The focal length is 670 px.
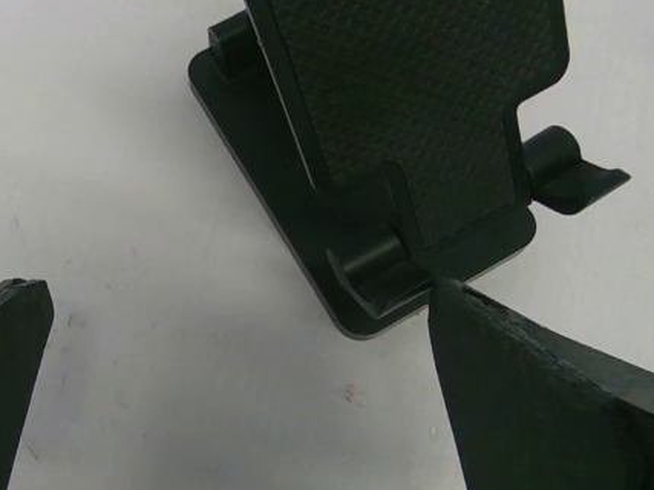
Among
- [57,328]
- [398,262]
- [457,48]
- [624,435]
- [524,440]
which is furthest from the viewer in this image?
[57,328]

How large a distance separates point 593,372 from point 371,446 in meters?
0.120

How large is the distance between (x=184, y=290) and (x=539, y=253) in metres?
0.118

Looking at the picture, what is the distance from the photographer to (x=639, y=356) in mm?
218

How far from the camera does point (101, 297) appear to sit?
0.710 feet

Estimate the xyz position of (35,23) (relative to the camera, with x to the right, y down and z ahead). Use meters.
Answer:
(-0.115, -0.087, 0.246)

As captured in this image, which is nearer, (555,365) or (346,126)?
(555,365)

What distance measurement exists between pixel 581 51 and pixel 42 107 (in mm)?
201

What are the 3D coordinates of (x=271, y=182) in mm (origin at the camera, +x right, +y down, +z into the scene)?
(-19, -21, 223)

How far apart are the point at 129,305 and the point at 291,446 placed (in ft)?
0.227

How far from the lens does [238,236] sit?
225 mm

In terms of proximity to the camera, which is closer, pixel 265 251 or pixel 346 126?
pixel 346 126

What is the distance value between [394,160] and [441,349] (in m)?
0.046

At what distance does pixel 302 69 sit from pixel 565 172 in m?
0.081

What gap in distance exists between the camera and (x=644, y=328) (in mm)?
221

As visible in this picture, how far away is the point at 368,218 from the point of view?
0.220m

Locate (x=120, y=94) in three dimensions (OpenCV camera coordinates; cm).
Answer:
(-7.8, -5.6, 23.9)

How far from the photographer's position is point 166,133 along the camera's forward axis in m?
0.236

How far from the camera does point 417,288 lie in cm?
17.4

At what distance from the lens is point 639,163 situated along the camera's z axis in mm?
240

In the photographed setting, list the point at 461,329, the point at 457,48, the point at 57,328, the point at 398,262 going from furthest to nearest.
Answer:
the point at 57,328, the point at 398,262, the point at 457,48, the point at 461,329

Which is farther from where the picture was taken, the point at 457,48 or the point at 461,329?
the point at 457,48

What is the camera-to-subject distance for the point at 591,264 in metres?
0.228
